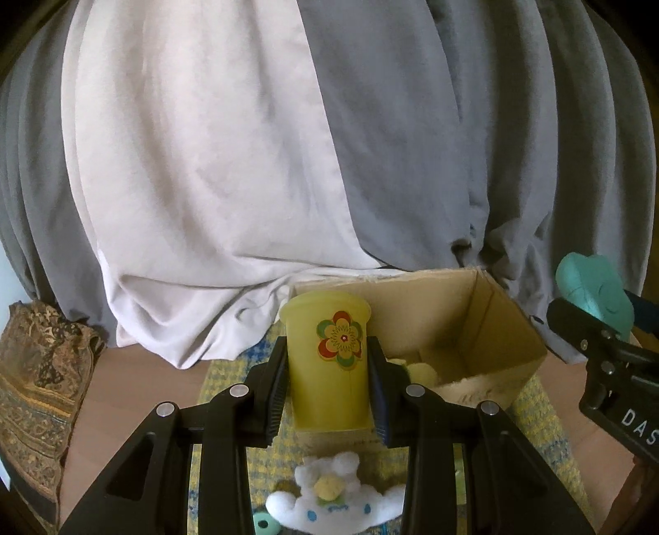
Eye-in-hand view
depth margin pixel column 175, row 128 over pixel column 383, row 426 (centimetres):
18
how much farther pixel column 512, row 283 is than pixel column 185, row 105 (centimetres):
15
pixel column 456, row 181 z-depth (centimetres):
29
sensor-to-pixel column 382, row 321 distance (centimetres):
31
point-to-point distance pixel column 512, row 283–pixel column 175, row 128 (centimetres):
60
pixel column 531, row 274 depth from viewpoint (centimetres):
36
